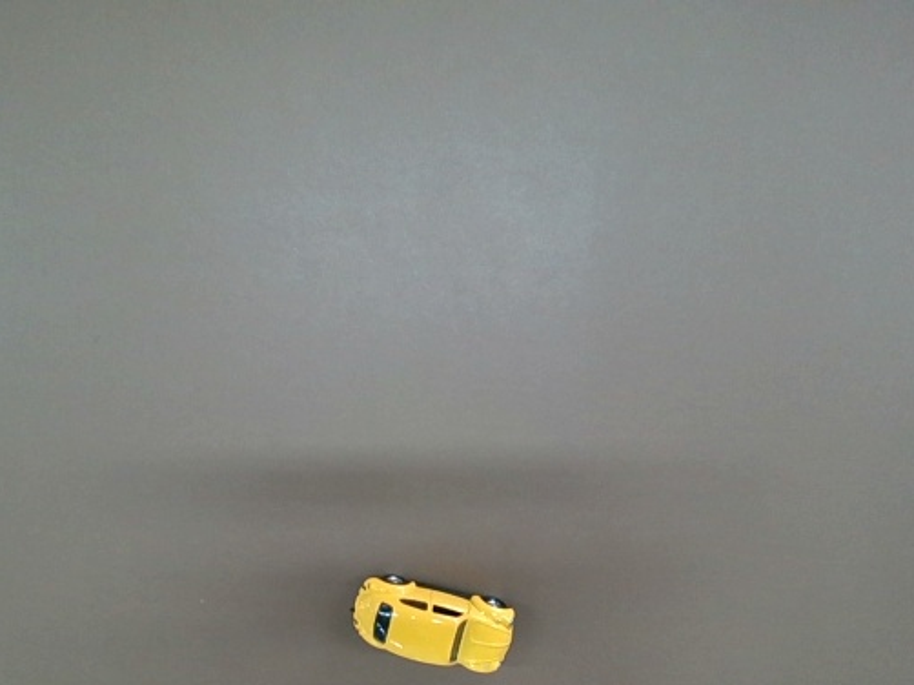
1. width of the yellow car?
~4.7 centimetres
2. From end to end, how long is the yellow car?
~10.4 centimetres
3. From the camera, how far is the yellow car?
~44.4 centimetres
